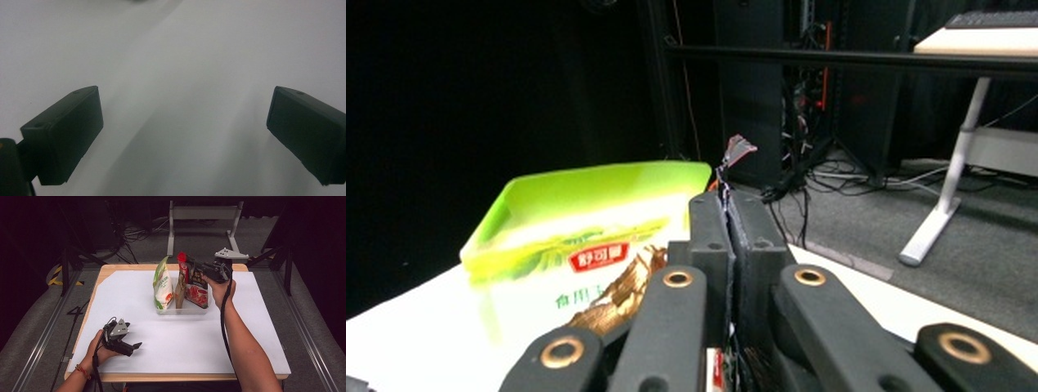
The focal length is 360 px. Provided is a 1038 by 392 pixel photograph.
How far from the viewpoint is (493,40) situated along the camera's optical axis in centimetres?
100.8

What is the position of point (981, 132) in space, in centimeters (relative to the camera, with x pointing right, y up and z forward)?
(105.5, 22.8, 127.9)

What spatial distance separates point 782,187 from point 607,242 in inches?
60.55

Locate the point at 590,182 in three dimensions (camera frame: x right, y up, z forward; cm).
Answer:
(-6.2, 0.8, 21.7)

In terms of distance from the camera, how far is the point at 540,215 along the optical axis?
0.209m

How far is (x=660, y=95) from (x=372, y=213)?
3.162ft

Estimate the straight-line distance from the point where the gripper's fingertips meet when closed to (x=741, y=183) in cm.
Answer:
171.4

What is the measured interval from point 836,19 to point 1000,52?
1090 millimetres

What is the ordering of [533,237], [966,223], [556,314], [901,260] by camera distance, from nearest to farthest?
1. [533,237]
2. [556,314]
3. [901,260]
4. [966,223]

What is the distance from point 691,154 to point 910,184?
105.1 centimetres

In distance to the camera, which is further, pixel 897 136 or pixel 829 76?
pixel 829 76

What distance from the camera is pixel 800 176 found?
1.775m

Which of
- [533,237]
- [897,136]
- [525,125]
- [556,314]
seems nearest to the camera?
[533,237]

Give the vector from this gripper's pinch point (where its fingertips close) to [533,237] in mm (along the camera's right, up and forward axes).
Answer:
(-104, -19, 100)

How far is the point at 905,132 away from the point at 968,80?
32.1 centimetres

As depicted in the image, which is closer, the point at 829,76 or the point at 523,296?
the point at 523,296

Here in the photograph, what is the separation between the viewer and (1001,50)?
776 millimetres

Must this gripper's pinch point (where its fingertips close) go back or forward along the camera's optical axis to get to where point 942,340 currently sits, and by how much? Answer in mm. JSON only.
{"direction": "back", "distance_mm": 59}

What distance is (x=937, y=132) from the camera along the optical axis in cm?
172.4

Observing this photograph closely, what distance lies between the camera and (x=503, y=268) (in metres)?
0.210

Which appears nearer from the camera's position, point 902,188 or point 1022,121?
point 1022,121

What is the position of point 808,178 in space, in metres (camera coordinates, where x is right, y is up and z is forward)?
(0.613, 0.089, 1.853)

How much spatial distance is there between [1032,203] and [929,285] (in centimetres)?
75.6

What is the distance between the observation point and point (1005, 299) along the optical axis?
3.628ft

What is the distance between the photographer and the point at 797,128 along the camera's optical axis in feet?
5.665

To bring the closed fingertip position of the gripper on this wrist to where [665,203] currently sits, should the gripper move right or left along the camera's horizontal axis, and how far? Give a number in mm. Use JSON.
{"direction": "left", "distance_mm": 27}

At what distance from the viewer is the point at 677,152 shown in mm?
1526
